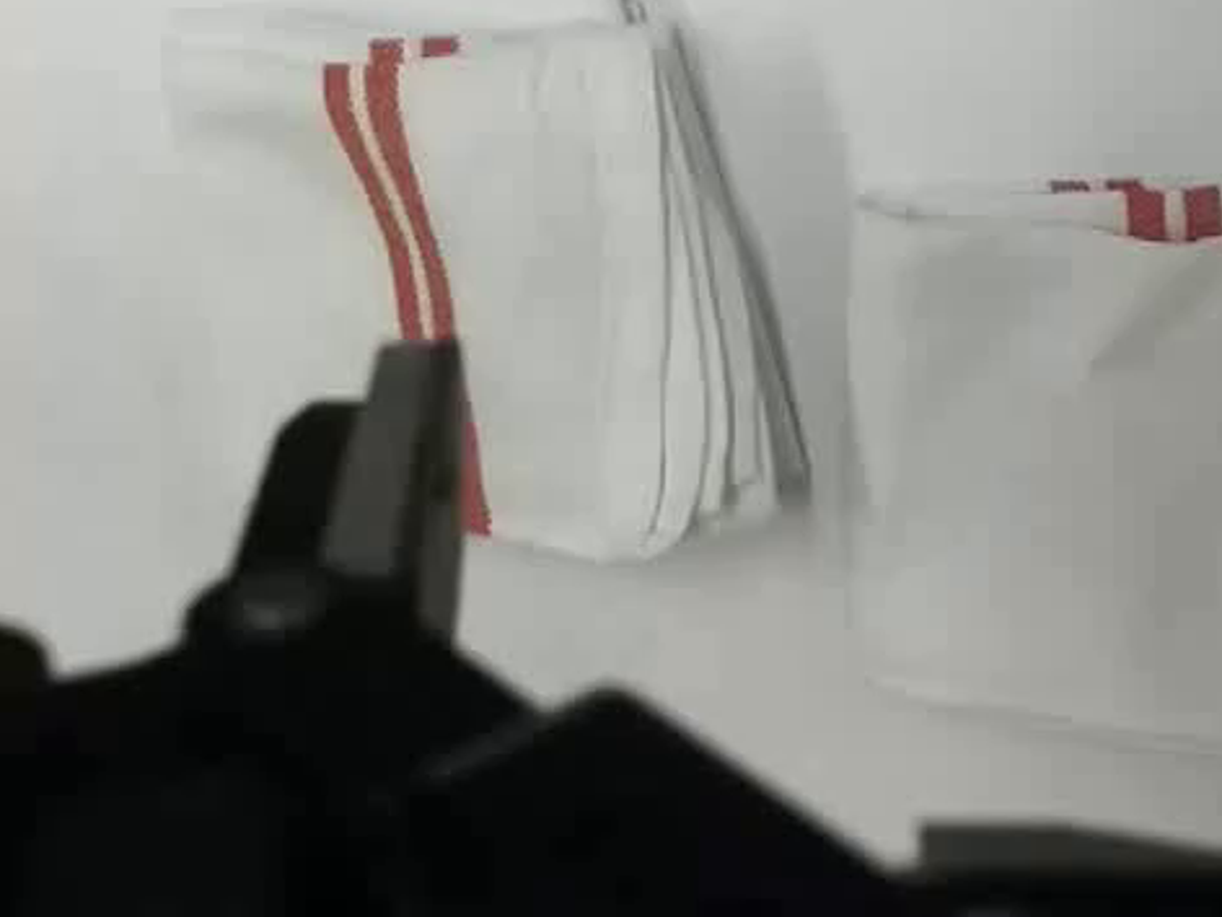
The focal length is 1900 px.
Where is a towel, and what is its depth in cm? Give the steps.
Pixel: (1174, 366)
Opposite edges: (1186, 744), (1192, 182)
Apparent size = √((1192 - 1186)² + (744 - 182)²) = 562 px
True size ≈ 15.6 cm
Distance from the camera = focal length · true size / apparent size = 1900 · 15.6 / 562 = 52.7 cm
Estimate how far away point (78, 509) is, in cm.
62.0
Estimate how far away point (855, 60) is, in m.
0.513
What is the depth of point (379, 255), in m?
0.533
